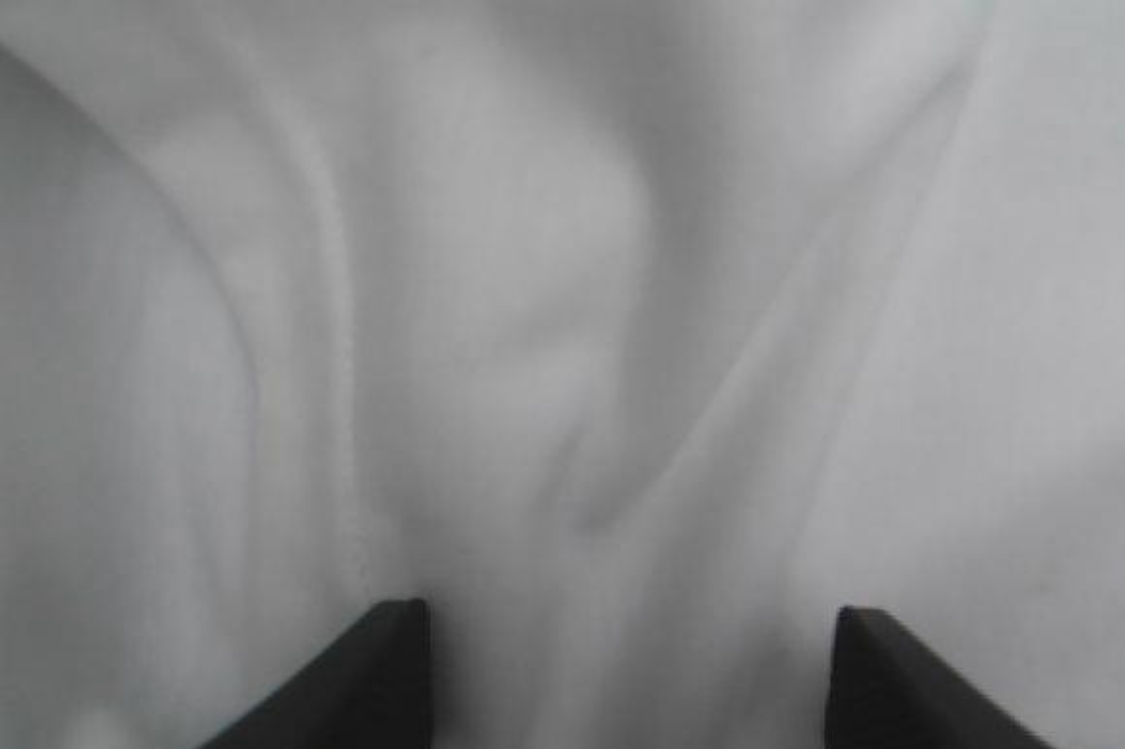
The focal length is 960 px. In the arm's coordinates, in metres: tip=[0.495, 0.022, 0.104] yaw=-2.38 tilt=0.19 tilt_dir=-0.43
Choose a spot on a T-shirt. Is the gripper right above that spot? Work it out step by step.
T-shirt: at (623, 292)
Going straight down, the gripper lands at: (630, 662)
Error right in the image ≈ -0.003 m
Error up in the image ≈ 0.048 m
Image right, in the arm's axes = (cos(yaw), sin(yaw)) = (cos(-2.38), sin(-2.38)) = (-0.724, -0.690)
Image up, in the arm's axes = (-sin(yaw), cos(yaw)) = (0.690, -0.724)
Move = error right · image right + error up · image up = -0.003 · (-0.724, -0.690) + 0.048 · (0.690, -0.724) = (0.035, -0.033) m
Target = tip + move = (0.495, 0.022) + (0.035, -0.033) = (0.530, -0.011) m
Length of the move = √(0.035² + (-0.033)²) = 0.048 m
Lined up (within 0.02 m)? 0.048 ≥ 0.02, so no
